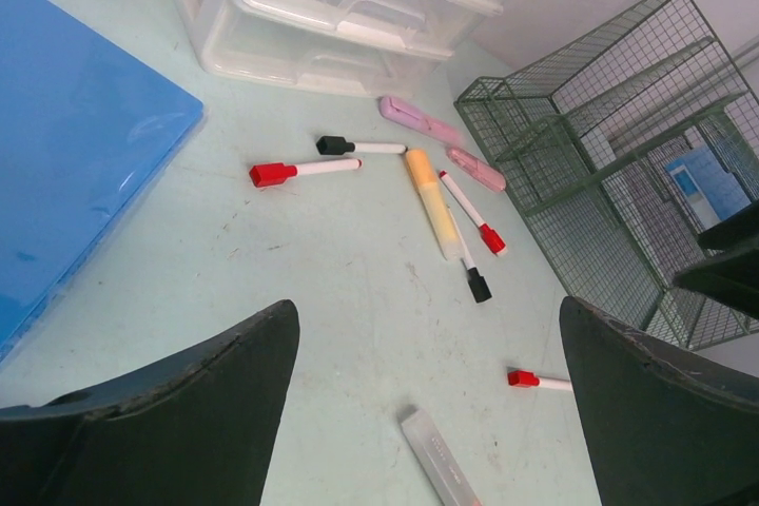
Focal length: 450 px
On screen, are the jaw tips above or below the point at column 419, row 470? In the image, the jaw tips are above the point at column 419, row 470.
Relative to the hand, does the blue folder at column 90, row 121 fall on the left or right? That's left.
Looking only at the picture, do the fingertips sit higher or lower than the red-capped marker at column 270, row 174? The fingertips are lower in the picture.
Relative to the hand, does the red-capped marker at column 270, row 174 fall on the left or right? That's left.
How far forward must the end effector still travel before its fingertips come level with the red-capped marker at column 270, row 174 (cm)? Estimated 17.4 cm.
